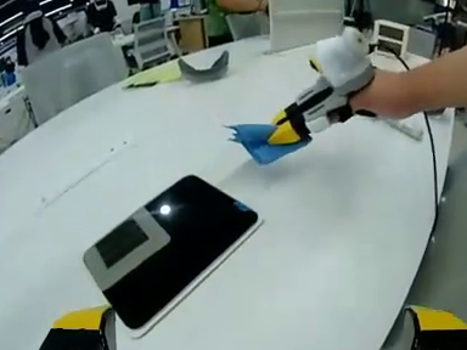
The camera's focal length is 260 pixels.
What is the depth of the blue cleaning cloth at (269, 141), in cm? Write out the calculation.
Real size ≈ 5.8 cm
Opposite edges: (269, 124), (269, 163)
Size in the image = 163 - 124 = 39 px
Depth = focal length * real size / size in the image = 260 * 5.8 / 39 = 38.7 cm
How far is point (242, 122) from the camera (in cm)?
55.7
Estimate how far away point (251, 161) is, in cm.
45.3
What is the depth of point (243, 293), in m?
0.282
